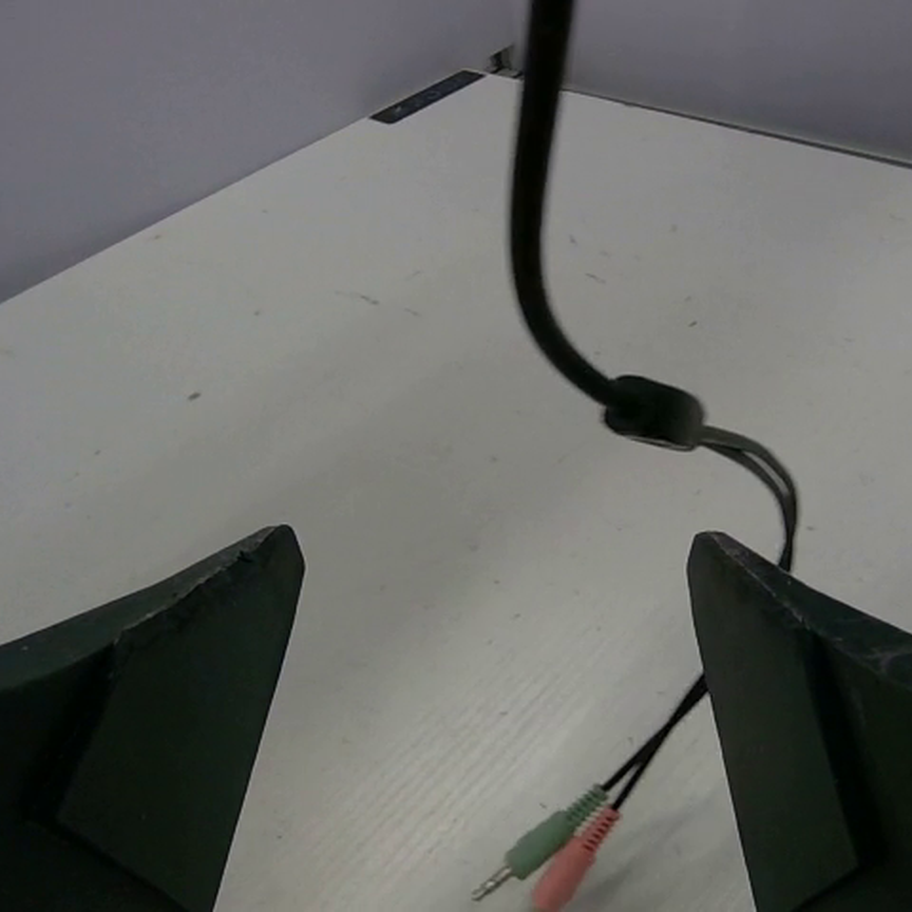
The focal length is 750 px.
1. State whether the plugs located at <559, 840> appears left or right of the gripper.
right
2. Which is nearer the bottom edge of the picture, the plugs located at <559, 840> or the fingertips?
the plugs located at <559, 840>
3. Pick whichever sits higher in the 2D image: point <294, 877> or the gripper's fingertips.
the gripper's fingertips
